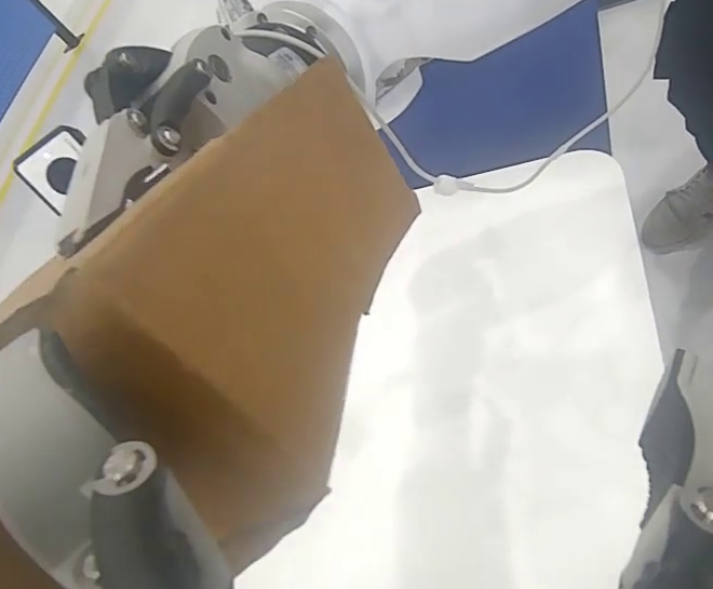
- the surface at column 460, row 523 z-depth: 0.443 m.
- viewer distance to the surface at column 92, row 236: 0.157 m.
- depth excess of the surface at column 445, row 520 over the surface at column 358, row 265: 0.251 m.
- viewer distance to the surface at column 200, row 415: 0.121 m.
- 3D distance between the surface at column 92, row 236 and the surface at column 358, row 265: 0.087 m.
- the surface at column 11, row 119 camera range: 3.241 m.
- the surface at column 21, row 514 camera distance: 0.082 m.
